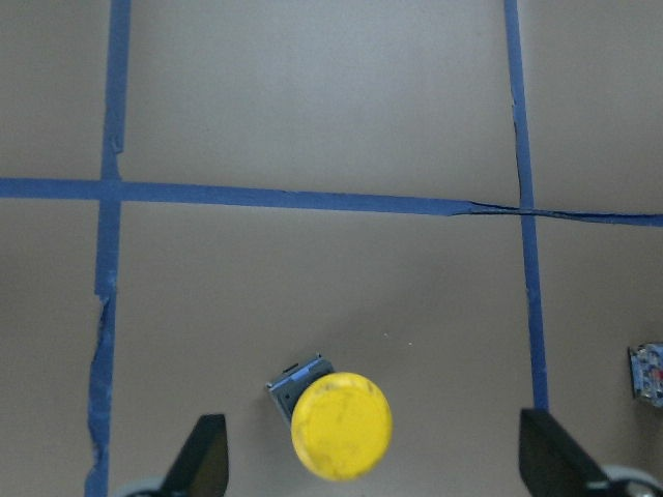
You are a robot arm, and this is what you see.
Question: For this image, determine the depth of the point at x=125, y=333. Answer in meters.
Answer: 0.229 m

Question: dist the point at x=401, y=134 to the point at x=327, y=359 in meters?
Answer: 0.136 m

Question: Which one's further back, the point at x=284, y=441 or the point at x=401, y=134?
Answer: The point at x=401, y=134

Question: How far away does the point at x=155, y=75 sit from the point where this was shot in meters?
Answer: 0.250 m

Question: hey which is further back, the point at x=484, y=184 or the point at x=327, y=359
Answer: The point at x=484, y=184

Question: Estimate how far from the lens the point at x=433, y=302 is. Answer in meters.
Answer: 0.273 m

